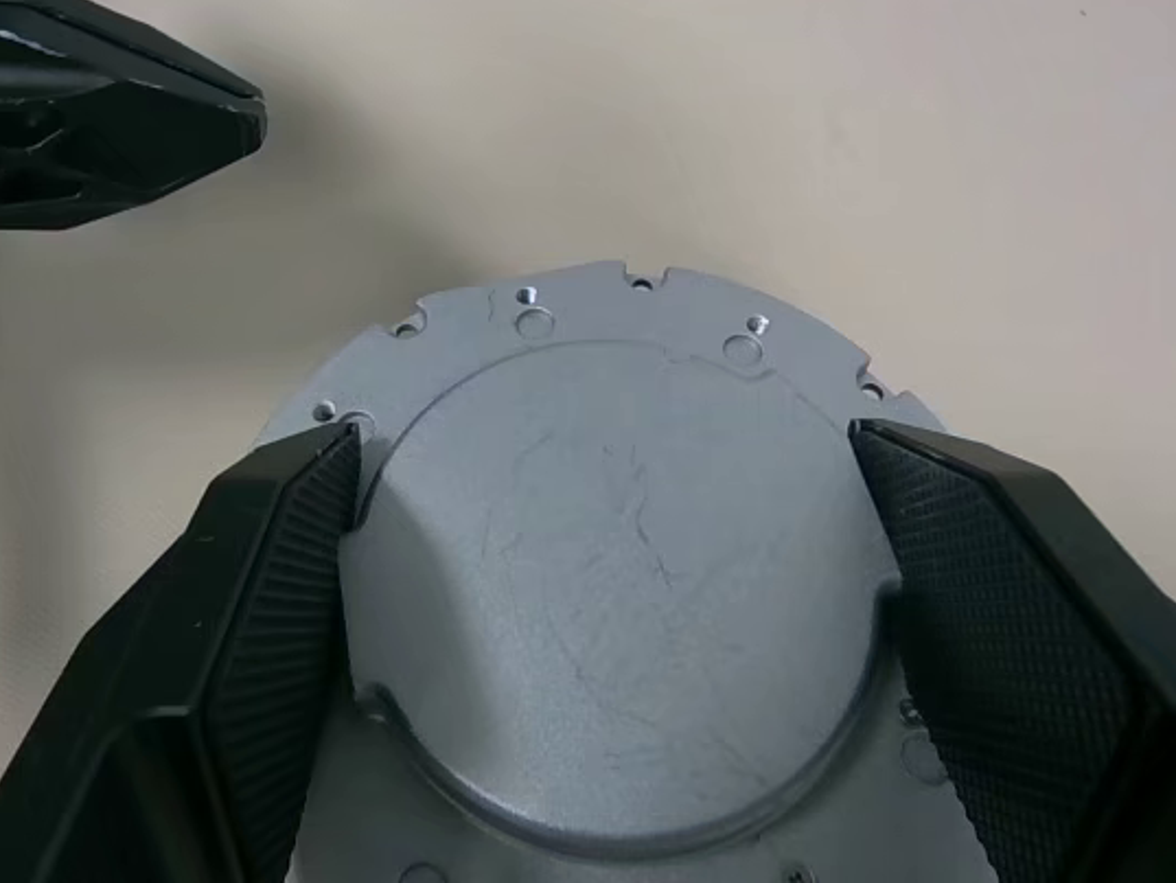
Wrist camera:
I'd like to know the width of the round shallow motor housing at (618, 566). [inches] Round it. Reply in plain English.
2in
